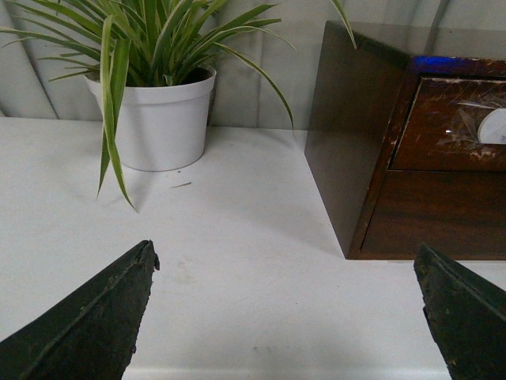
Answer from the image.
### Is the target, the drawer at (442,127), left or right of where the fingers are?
It's right for the drawer at (442,127).

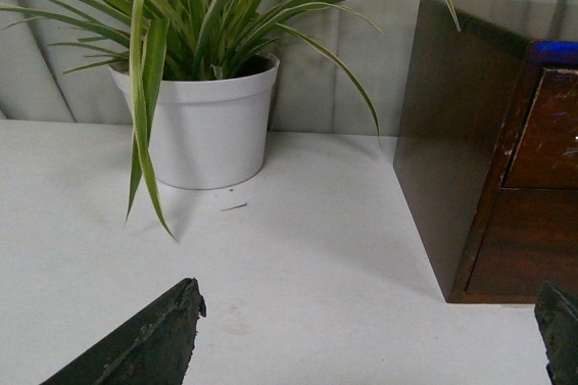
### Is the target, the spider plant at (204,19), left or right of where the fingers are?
It's left for the spider plant at (204,19).

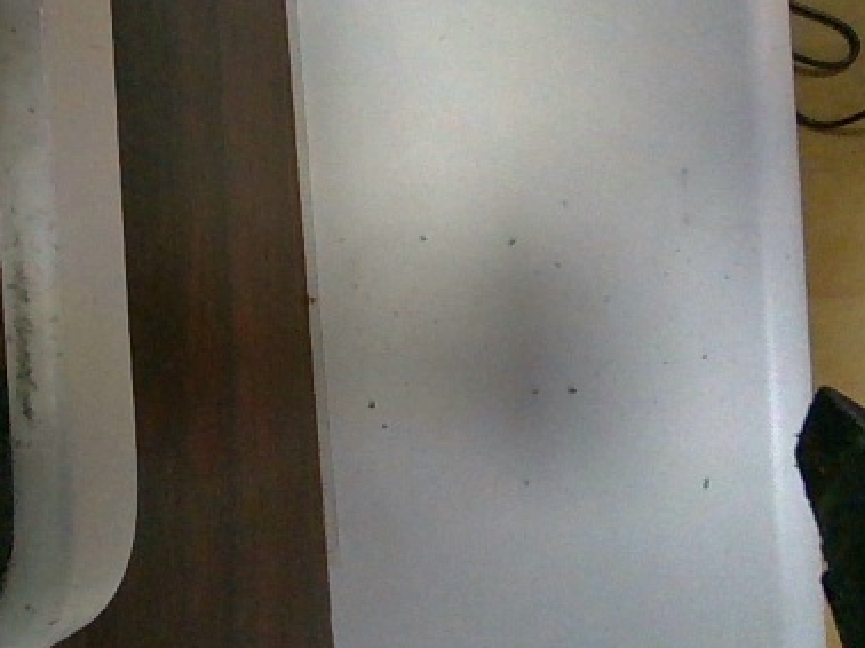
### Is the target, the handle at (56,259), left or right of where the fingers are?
It's left for the handle at (56,259).

